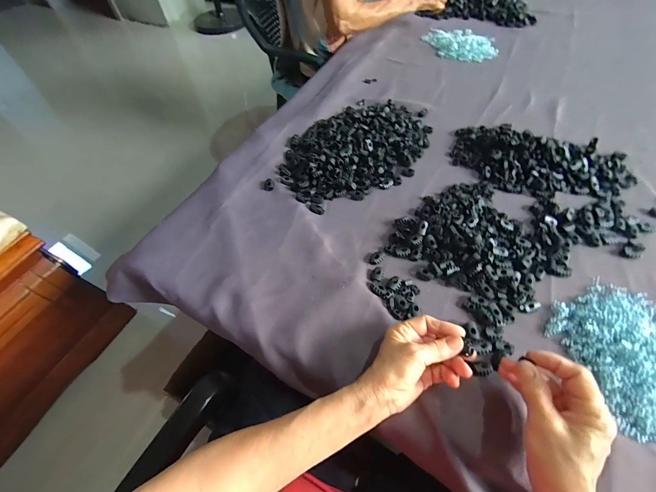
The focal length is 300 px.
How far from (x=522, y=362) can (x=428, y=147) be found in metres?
0.429

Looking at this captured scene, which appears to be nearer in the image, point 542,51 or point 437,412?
point 437,412

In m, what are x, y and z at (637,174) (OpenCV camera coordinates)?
(0.534, -0.124, 0.518)

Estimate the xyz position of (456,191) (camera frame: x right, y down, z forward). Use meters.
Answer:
(0.216, -0.091, 0.506)

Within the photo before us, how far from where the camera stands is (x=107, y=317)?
36.71 inches

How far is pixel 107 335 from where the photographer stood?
37.57 inches

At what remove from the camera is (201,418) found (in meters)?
0.364

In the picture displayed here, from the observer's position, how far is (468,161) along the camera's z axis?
21.52 inches

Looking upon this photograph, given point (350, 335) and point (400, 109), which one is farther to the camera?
point (400, 109)

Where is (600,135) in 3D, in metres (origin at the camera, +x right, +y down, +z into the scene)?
(0.535, -0.217, 0.587)

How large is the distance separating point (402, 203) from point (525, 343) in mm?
264

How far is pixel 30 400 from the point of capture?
2.649ft

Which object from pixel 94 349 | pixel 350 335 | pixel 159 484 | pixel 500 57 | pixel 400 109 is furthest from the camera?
pixel 94 349

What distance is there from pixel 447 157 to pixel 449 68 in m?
0.362

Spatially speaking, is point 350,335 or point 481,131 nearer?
point 350,335

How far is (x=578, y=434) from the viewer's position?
0.241 m

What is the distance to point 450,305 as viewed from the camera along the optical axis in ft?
1.291

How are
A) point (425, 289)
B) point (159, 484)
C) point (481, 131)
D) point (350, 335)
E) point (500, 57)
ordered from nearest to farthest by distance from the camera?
point (159, 484) → point (350, 335) → point (425, 289) → point (481, 131) → point (500, 57)

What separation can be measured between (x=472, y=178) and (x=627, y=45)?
752 millimetres

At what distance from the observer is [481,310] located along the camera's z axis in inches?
14.99

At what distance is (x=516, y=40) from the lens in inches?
33.45

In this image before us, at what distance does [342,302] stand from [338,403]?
131 mm

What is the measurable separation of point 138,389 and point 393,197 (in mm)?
1023
